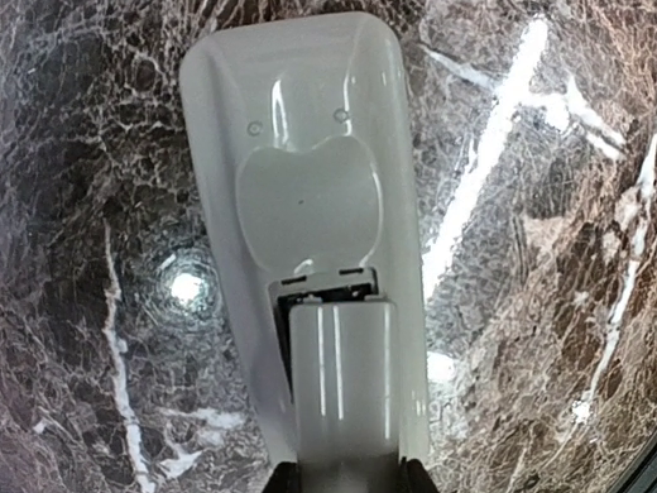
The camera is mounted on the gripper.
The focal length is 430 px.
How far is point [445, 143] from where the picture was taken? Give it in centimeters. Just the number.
10.9
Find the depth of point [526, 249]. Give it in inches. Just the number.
4.7
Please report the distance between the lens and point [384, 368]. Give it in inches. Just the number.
3.5
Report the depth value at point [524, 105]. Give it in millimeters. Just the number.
107
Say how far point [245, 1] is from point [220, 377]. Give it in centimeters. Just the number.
10.5
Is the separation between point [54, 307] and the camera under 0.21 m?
Yes
